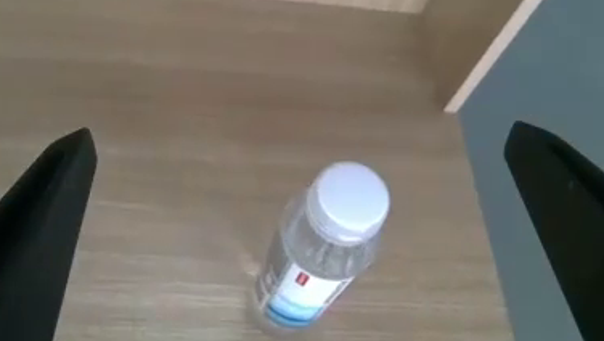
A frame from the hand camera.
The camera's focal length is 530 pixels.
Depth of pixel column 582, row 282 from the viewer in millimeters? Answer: Depth: 99 mm.
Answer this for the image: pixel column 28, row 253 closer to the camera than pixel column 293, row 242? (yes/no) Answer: Yes.
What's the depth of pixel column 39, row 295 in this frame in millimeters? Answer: That's 85 mm.
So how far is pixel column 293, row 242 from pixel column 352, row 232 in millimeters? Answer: I'd say 40 mm.
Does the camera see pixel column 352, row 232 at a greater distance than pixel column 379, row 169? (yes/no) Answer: No.
